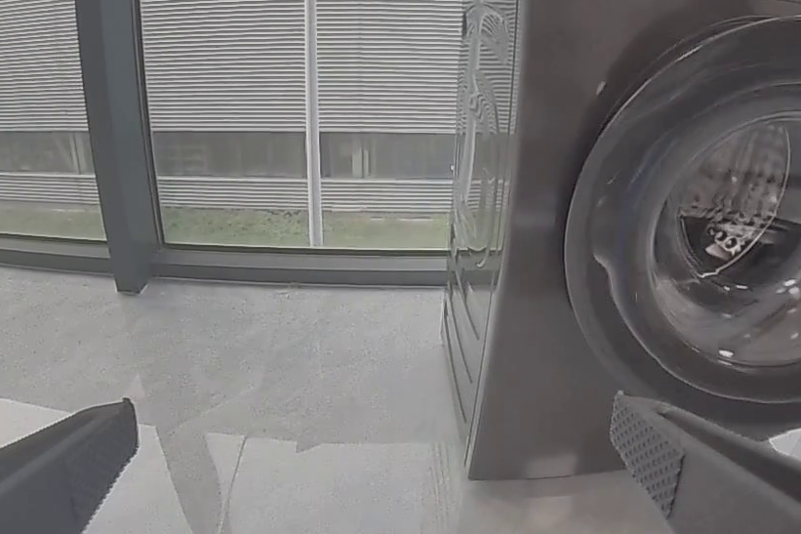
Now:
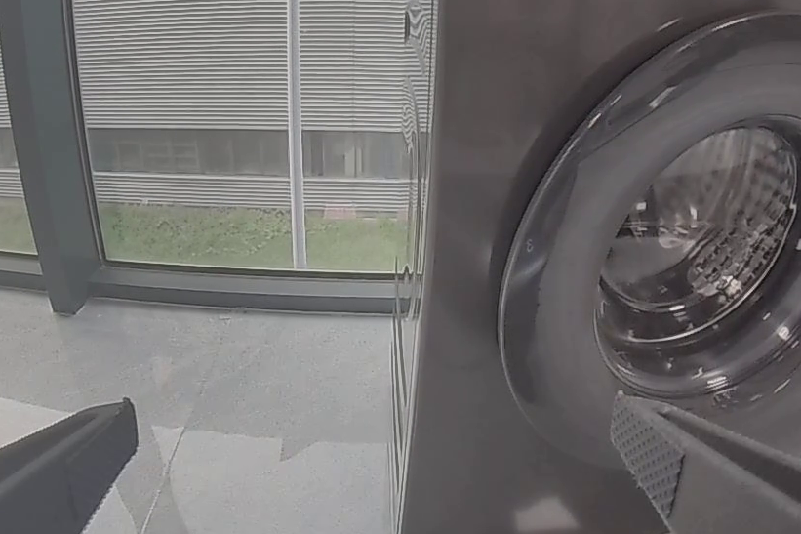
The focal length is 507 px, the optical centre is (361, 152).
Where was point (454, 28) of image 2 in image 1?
[536, 26]
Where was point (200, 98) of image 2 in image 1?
[261, 90]
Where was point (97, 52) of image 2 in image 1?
[163, 48]
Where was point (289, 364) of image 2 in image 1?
[347, 331]
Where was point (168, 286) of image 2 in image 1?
[227, 265]
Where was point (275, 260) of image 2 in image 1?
[326, 240]
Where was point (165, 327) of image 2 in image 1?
[227, 302]
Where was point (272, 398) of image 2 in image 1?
[336, 359]
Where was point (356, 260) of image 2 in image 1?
[401, 239]
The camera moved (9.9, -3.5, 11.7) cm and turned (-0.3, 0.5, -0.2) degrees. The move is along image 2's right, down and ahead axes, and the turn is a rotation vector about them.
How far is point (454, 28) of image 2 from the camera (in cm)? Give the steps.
Same point in image 1: (536, 26)
Lens distortion: too large to triangulate
Estimated depth ≈ 34.7 cm
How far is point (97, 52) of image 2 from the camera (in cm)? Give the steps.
Same point in image 1: (163, 48)
Lens distortion: too large to triangulate
Estimated depth ≈ 101.6 cm
